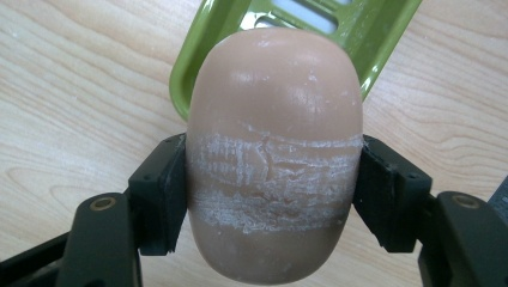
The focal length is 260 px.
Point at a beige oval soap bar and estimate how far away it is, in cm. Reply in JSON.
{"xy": [276, 141], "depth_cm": 7.0}
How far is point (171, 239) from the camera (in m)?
0.073
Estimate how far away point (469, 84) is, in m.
0.162
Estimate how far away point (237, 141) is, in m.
0.071
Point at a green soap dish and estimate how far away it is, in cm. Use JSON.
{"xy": [364, 24], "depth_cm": 13.6}
